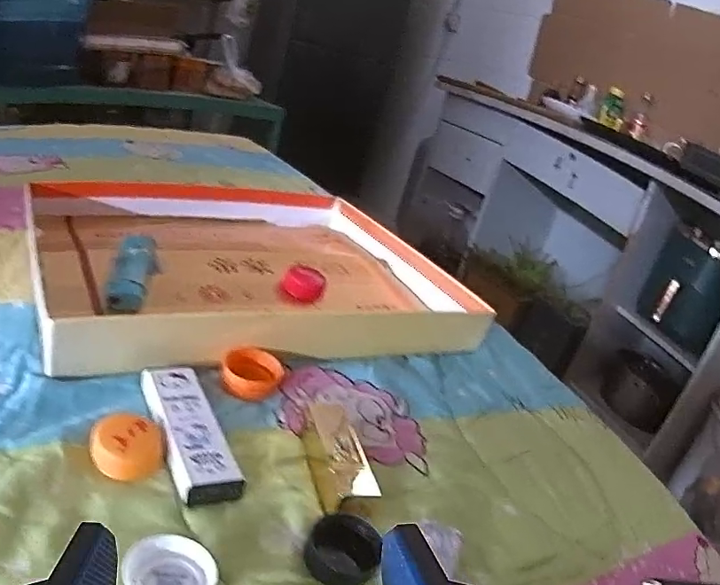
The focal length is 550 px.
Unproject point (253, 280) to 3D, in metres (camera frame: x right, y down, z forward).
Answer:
(-0.074, -0.009, 0.380)

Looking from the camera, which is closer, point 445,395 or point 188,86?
point 445,395

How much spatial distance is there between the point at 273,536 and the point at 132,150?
2.056 ft

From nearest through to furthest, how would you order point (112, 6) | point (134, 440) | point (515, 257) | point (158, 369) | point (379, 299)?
point (134, 440) → point (158, 369) → point (379, 299) → point (112, 6) → point (515, 257)

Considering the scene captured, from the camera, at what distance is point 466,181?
1.740 metres

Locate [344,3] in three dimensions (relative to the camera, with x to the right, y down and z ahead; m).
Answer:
(-0.010, -1.330, 2.259)

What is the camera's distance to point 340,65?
241.7cm

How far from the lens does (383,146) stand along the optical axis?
2.791 m

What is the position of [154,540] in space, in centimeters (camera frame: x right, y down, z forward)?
(-6.7, 8.2, 15.9)

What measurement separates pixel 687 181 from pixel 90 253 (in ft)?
4.068

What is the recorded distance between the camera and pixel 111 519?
0.559 feet

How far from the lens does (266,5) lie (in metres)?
2.307

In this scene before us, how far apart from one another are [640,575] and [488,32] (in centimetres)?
246.1

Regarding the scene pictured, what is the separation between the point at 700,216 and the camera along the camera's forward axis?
124.0 cm

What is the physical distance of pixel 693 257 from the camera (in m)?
1.226

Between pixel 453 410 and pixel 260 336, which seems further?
pixel 453 410

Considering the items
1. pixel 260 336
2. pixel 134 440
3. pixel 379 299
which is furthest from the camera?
pixel 379 299

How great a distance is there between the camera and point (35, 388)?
21.3cm

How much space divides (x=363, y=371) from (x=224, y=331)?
8.7 cm

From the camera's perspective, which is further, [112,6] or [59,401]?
[112,6]

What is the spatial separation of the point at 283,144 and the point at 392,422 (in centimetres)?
234.2

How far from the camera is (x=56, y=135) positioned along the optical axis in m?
0.684

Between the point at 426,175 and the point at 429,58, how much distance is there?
97.8 centimetres
